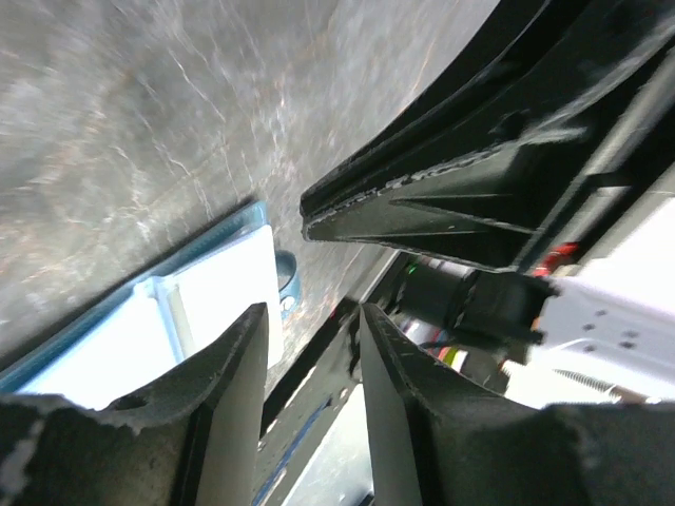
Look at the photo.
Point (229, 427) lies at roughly 8 centimeters from the camera.
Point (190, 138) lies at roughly 19 centimeters from the camera.
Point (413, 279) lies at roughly 47 centimeters from the camera.
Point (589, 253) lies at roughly 16 centimeters from the camera.
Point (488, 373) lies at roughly 44 centimeters from the camera.
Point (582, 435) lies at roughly 3 centimeters from the camera.
